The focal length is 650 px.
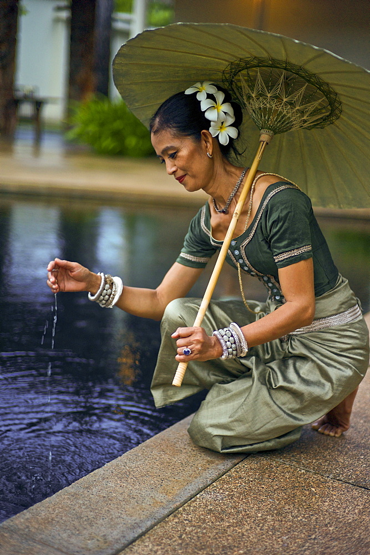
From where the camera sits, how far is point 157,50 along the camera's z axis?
7.93 feet

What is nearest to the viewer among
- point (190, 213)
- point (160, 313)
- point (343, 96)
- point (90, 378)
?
point (343, 96)

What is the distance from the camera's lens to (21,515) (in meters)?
2.00

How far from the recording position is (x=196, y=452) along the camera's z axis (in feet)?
8.36

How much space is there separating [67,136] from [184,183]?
1552 cm

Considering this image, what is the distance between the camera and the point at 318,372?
254 centimetres

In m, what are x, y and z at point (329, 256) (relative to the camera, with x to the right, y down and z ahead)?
(0.59, -0.09, 2.66)

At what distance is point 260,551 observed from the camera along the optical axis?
1912 millimetres

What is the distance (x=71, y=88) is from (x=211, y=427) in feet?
60.0

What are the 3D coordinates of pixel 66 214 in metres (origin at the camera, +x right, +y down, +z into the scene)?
(-1.61, -0.86, 8.80)

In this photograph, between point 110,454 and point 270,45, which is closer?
point 270,45

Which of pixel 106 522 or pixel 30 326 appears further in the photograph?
pixel 30 326

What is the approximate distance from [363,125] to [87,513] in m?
1.75

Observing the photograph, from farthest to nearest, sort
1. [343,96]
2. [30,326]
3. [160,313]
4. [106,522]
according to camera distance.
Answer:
[30,326] > [160,313] > [343,96] > [106,522]

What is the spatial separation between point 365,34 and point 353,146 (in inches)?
251

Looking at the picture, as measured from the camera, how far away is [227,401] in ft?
8.34

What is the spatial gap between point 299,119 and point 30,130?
801 inches

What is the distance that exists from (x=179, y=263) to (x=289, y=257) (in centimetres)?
69

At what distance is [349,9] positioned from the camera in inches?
326

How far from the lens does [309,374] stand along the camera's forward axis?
2529 millimetres

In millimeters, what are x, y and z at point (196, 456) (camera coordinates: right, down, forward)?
(43, 694, 2506)

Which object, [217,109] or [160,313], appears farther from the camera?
[160,313]

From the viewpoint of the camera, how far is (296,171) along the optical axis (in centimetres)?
295
